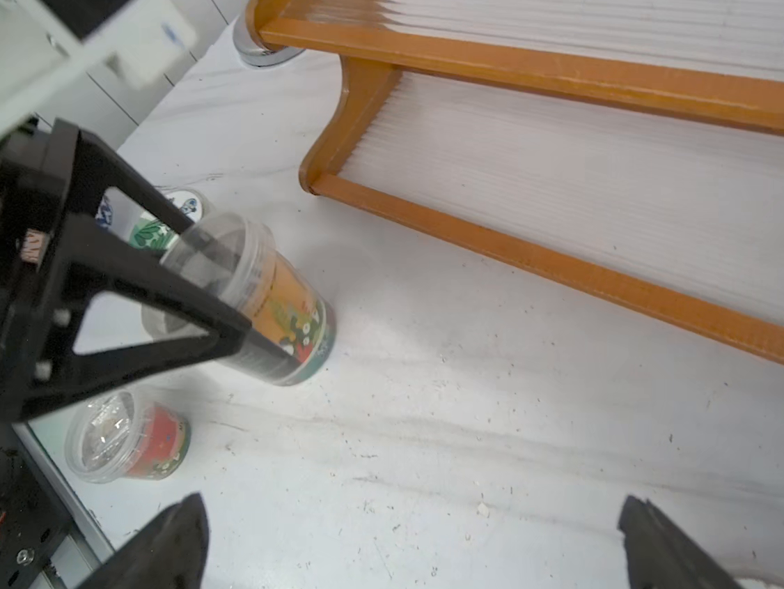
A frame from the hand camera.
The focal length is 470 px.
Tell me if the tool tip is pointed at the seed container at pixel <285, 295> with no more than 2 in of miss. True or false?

False

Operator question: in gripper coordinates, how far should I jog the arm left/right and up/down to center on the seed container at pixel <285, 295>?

Left by 3.5 in and down by 3.0 in

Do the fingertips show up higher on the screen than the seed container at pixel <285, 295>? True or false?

False

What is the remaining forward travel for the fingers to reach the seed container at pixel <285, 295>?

8.5 in

